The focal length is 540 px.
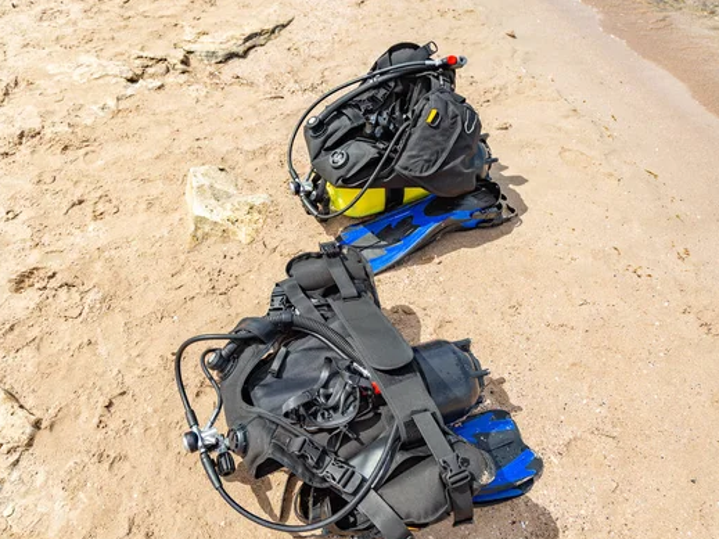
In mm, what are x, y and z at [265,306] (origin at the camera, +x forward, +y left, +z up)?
(3013, 528, -209)

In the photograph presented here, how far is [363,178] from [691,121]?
3368mm

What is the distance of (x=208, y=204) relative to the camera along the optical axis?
3.36 m

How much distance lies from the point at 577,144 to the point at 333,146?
2.05m

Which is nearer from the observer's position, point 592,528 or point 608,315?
point 592,528

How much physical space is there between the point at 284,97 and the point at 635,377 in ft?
11.2

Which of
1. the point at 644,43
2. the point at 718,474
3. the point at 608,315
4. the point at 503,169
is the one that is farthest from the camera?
the point at 644,43

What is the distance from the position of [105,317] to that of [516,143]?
3173 millimetres

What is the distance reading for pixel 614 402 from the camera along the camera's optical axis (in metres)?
2.69

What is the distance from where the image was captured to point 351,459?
78.2 inches

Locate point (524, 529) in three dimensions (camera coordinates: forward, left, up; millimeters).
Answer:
(2240, -674, -1068)

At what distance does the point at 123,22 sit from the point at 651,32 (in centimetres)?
557

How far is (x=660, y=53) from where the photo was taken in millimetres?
5738

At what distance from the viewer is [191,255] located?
3237mm

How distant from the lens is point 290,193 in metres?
3.70

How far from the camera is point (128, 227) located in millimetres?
3364

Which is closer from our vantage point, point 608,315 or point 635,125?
point 608,315

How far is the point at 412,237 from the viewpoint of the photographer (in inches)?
132

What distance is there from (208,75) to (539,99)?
2.89 m

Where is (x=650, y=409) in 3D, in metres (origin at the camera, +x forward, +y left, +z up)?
(2.67, -1.41, -0.68)

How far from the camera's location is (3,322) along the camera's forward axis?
2801 mm

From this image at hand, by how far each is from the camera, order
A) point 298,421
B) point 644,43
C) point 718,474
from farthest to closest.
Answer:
point 644,43
point 718,474
point 298,421

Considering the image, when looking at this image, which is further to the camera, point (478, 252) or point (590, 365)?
point (478, 252)
